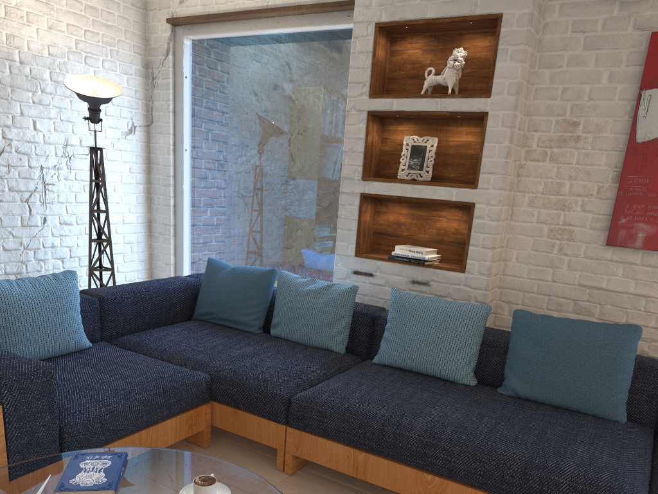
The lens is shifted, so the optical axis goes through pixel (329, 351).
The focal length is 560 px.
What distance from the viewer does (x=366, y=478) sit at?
2.37 m

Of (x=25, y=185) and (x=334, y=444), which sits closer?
(x=334, y=444)

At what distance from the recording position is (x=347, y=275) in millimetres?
3418

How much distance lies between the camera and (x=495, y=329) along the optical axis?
2863 millimetres

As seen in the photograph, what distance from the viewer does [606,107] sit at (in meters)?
2.69

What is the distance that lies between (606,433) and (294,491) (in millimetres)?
1317

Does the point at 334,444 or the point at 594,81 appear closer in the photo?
the point at 334,444

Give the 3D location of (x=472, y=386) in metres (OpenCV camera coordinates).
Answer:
(0.69, 0.17, 2.67)

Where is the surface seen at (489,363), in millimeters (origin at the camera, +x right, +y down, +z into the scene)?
(794, 57, 2763)

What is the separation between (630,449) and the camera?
7.07 ft

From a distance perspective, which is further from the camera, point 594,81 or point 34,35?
point 34,35

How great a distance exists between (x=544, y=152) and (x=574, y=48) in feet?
1.58

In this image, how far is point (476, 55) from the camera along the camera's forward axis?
2942mm

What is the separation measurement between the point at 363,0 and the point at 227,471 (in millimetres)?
2633

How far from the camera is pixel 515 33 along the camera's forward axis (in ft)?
8.77

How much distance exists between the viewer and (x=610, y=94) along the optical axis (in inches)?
105

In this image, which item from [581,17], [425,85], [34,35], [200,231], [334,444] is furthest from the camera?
[200,231]

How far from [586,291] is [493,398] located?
2.86ft

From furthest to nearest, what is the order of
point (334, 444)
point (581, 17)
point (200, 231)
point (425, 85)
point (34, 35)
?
point (200, 231) → point (34, 35) → point (425, 85) → point (581, 17) → point (334, 444)

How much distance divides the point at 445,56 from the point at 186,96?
199 centimetres

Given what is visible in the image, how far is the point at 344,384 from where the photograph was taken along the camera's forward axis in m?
2.59

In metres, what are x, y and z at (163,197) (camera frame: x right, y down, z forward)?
(-1.27, -1.18, 4.30)

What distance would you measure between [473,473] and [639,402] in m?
0.93
